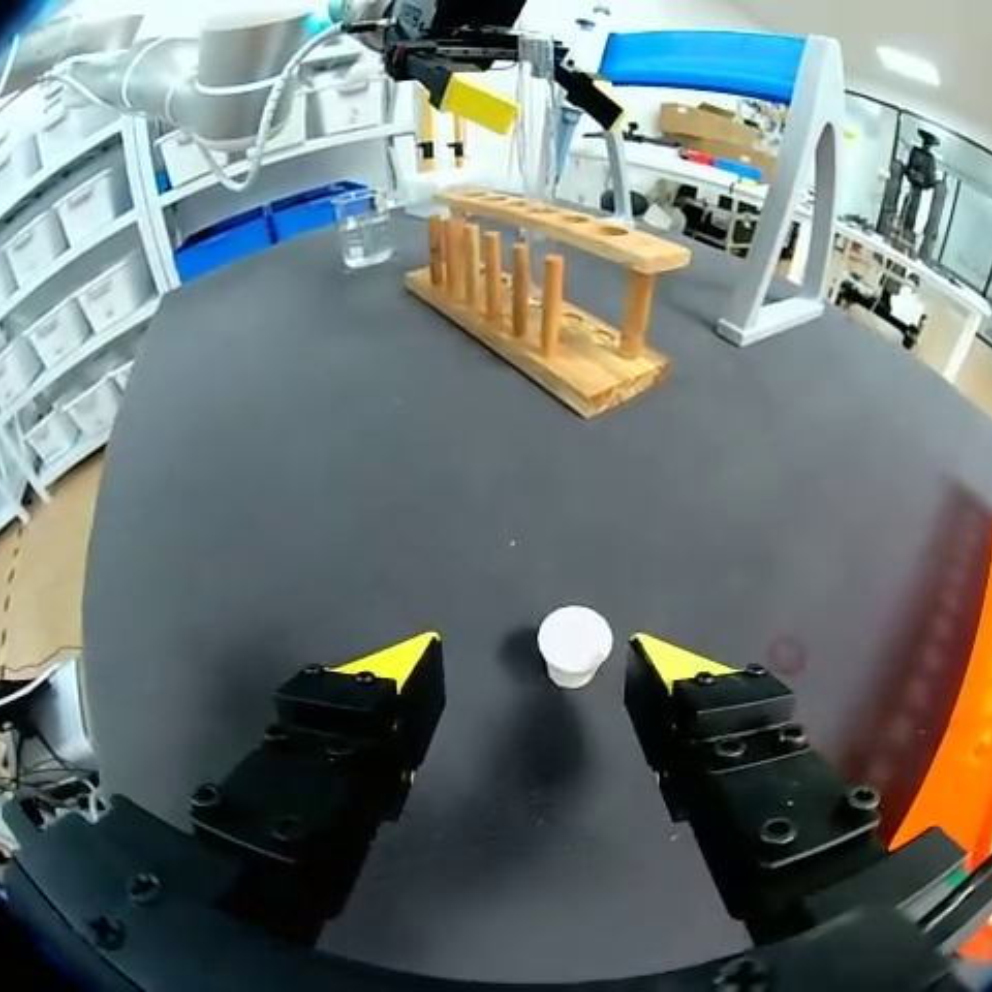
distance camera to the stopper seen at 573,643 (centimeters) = 12.1
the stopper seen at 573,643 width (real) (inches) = 0.9
